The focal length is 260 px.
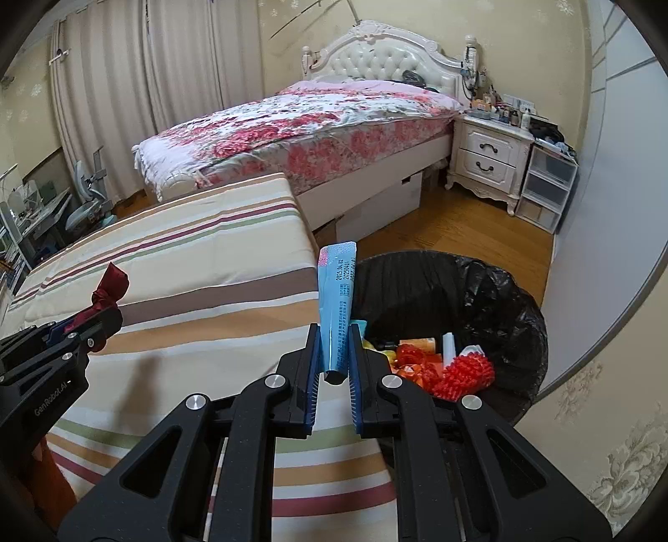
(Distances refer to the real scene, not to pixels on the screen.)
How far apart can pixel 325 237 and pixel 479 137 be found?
1175mm

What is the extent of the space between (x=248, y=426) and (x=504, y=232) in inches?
63.09

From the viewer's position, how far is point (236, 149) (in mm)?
606

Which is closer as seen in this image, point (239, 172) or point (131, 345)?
point (131, 345)

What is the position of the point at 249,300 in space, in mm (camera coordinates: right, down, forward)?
(-70, 26, 202)

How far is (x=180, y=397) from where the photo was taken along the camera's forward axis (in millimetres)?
139

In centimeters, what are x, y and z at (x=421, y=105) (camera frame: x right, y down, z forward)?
(45.3, -86.4, 110.5)

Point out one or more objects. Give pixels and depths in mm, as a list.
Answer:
- blue wrapper (337,302): 128 mm
- bin (507,292): 268 mm

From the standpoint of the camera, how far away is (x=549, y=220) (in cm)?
121.4

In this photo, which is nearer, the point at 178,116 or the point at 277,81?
the point at 178,116

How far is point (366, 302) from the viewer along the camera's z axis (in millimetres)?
334

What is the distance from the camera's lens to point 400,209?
1360mm

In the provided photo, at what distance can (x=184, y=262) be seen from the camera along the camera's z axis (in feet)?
0.808

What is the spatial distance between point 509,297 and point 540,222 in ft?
5.089

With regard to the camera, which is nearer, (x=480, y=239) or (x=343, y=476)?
(x=343, y=476)

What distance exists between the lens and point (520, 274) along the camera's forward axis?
1.026 m

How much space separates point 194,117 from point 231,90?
0.551m

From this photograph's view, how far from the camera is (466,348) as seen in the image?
0.306 m
